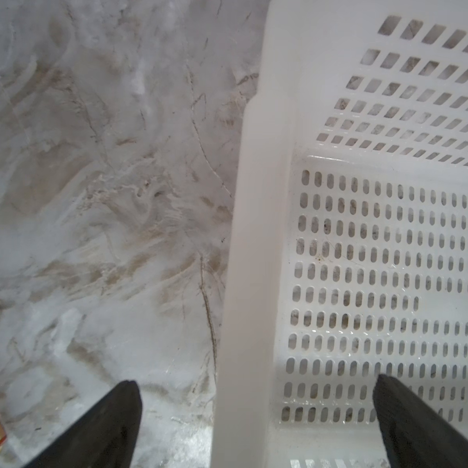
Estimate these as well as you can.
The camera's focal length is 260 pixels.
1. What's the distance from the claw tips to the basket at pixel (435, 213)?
184 mm from the fingertips.
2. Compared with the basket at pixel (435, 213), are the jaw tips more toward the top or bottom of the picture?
The jaw tips are nearer the bottom of the picture than the basket at pixel (435, 213).
